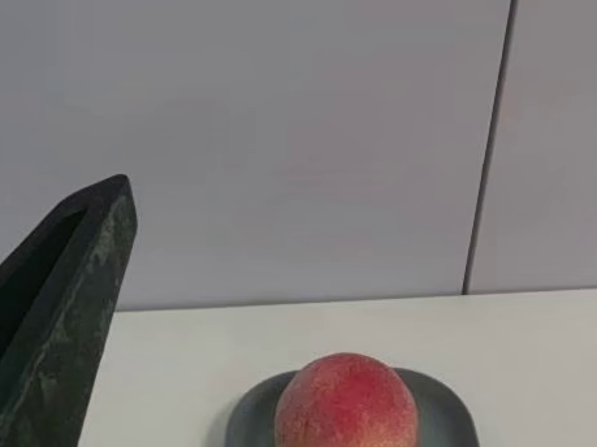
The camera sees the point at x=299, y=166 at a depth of 18.7 inches.
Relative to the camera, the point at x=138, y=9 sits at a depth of 16.1 inches.
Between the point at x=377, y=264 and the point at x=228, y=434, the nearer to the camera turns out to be the point at x=228, y=434.
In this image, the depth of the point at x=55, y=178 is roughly 18.7 inches.
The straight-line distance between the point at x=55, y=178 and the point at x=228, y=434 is 6.7 inches.
